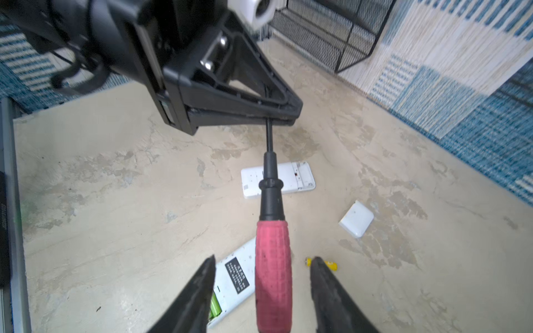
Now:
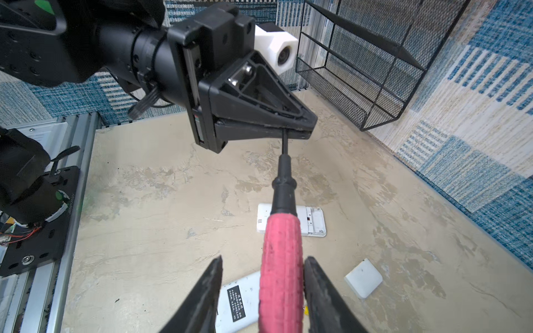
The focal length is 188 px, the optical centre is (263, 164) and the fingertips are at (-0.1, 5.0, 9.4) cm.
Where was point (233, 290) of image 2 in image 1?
[231, 263]
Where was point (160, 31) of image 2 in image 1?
out of view
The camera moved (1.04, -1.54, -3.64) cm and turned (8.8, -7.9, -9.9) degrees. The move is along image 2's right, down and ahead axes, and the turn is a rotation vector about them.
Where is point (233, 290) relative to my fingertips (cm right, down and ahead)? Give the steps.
Match in image 1: (231, 263)
Lens distortion: small
Without the rotation = (231, 263) rotated by (-8.8, 7.9, 9.9) degrees = (235, 295)
Shift in y = 295 − 290 = 5 px, too small to triangulate
Estimated depth ≈ 27.1 cm
Right of the camera ≈ -4.4 cm
Down from the camera ≈ 17.1 cm
Offset = (right, down, depth) − fingertips = (-4.4, 17.1, 27.1) − (-0.1, 5.0, 9.4) = (-4.3, 12.1, 17.7) cm
Is that point where the fingertips would close? no
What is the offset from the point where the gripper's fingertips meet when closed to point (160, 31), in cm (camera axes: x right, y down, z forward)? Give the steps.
Match in image 1: out of view, so can't triangulate
Estimated depth ≈ 15.3 cm
Right of the camera ≈ -8.4 cm
Down from the camera ≈ -10.1 cm
Offset = (right, down, depth) − fingertips = (-8.4, -10.1, 15.3) − (-0.1, 5.0, 9.4) = (-8.3, -15.1, 5.9) cm
Is that point where the fingertips would close? no
